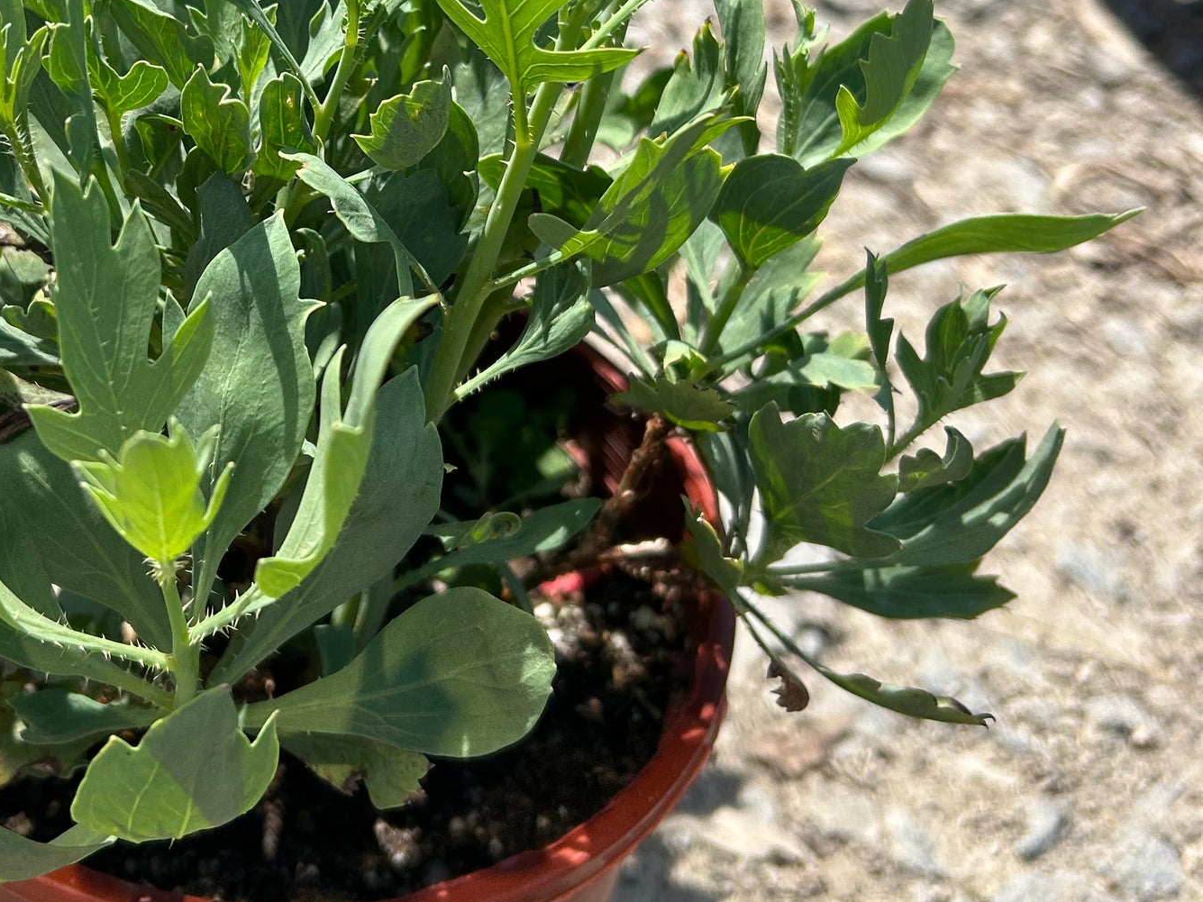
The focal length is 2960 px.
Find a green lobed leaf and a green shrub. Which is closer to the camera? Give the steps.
Green lobed leaf: pixel (250, 381), depth ~ 46.0 cm
Green shrub: pixel (305, 114), depth ~ 52.6 cm
Depths: 46.0 < 52.6
Answer: green lobed leaf
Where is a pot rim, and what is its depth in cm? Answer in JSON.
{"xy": [432, 900], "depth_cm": 52.0}
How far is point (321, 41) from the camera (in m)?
0.511
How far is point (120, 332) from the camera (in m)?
0.434
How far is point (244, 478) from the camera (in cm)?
46.0
